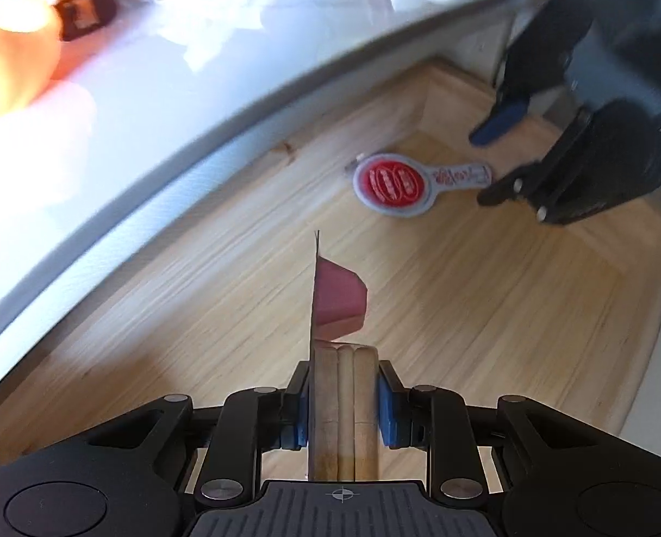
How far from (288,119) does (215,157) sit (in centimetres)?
2.5

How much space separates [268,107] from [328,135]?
15.8cm

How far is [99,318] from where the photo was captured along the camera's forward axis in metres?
0.201

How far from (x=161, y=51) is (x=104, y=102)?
30 mm

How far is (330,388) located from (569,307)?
0.214 meters

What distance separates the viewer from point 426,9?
0.137m

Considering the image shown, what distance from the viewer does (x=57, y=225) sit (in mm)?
79

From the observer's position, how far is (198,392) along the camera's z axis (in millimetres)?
228

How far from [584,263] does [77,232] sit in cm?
30.9

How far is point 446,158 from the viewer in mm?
314

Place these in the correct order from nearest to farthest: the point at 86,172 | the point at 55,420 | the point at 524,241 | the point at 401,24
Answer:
1. the point at 86,172
2. the point at 401,24
3. the point at 55,420
4. the point at 524,241

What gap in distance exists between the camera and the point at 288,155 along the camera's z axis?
240 millimetres

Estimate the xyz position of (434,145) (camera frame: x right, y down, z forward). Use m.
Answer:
(0.086, -0.103, 0.320)

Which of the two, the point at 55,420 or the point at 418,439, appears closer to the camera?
the point at 418,439

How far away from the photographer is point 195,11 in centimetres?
13.3

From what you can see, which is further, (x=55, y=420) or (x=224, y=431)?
(x=55, y=420)

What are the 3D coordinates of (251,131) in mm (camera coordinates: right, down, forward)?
(-22, -37, 103)

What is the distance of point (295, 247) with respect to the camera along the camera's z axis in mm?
275

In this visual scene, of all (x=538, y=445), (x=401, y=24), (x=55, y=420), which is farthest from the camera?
(x=55, y=420)

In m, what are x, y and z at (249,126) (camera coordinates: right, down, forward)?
(-0.022, -0.038, 0.102)

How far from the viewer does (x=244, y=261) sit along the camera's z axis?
26.3 centimetres

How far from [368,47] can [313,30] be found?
2.1cm

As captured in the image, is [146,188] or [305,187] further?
[305,187]
